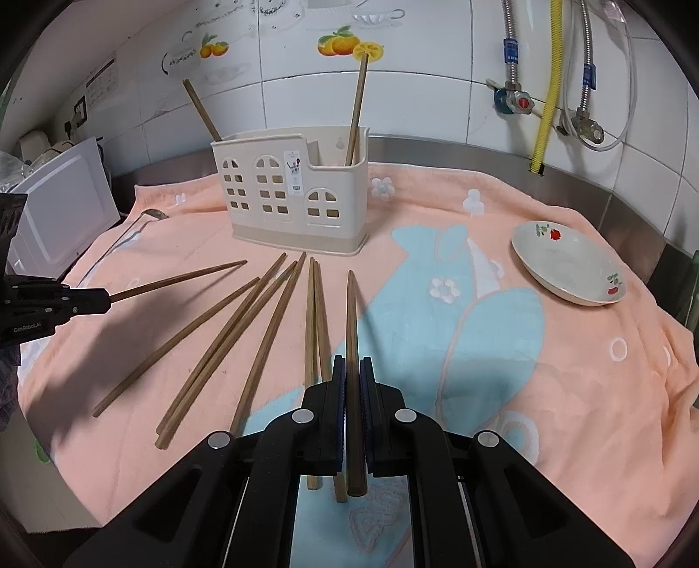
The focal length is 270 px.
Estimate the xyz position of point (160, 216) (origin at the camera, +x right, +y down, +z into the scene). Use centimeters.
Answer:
(-36.7, -15.8, 41.5)

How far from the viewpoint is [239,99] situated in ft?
1.135

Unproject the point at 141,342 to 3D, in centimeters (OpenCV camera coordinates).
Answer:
(-21.8, 4.7, 21.9)

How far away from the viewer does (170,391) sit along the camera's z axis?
0.596ft

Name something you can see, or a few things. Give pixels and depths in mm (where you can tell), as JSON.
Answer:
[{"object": "beige utensil holder", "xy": [297, 197], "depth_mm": 279}, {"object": "white appliance", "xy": [57, 206]}, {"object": "white dish", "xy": [568, 262], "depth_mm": 286}]

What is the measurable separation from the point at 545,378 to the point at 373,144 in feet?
1.221

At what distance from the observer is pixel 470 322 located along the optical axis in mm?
233

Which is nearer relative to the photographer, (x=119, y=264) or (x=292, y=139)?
(x=292, y=139)

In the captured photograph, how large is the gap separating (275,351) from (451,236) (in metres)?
0.276

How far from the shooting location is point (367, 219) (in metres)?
0.383

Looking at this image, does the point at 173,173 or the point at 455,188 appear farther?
the point at 173,173

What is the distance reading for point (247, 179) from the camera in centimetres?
28.3

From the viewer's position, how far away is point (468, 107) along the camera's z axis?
30.2cm

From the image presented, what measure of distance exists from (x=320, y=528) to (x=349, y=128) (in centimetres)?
36.1

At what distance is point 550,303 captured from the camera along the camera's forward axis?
241 millimetres

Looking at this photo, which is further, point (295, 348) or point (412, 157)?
point (412, 157)

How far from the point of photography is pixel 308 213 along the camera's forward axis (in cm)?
29.0

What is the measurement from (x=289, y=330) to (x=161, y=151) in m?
0.542
